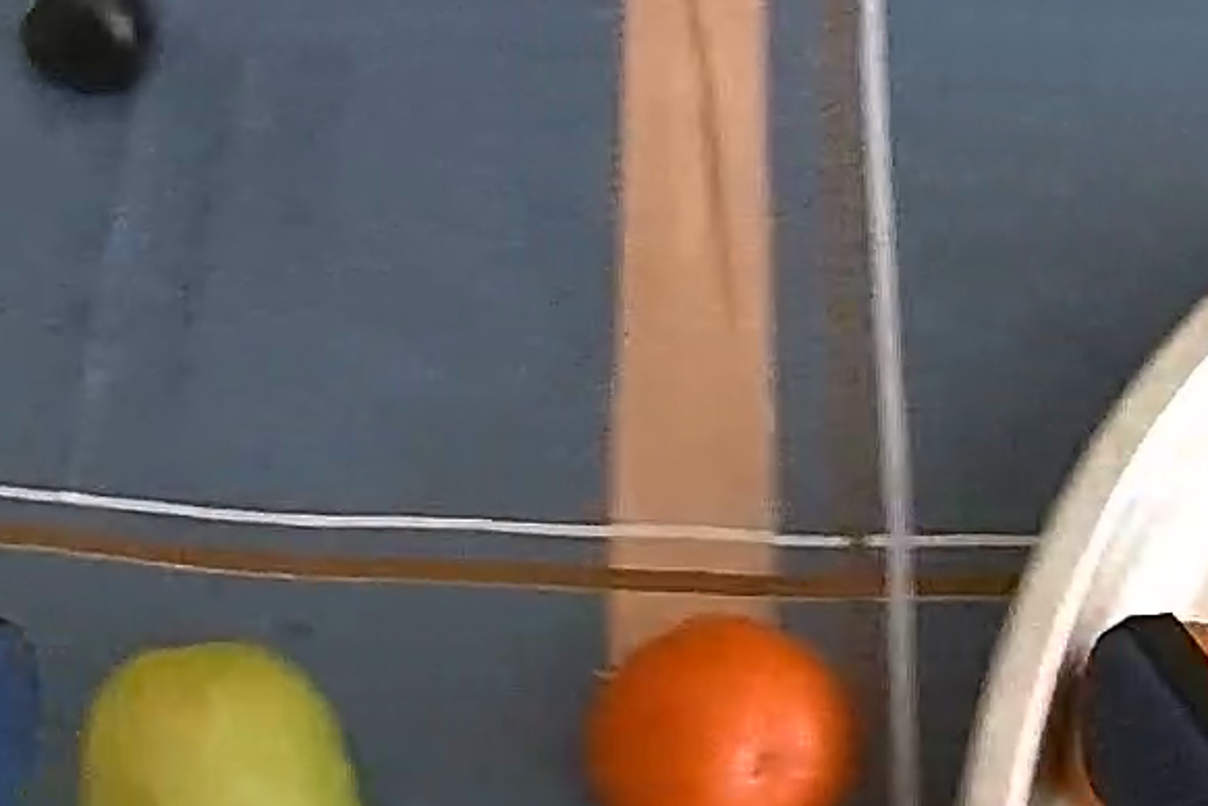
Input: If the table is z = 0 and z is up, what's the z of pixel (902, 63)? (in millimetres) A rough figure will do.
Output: Relative to the table, the height of pixel (902, 63) is 0 mm.
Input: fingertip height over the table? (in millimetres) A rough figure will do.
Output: The tool tip's height over the table is 64 mm.
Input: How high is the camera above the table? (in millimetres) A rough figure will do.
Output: The lens's height over the table is 196 mm.
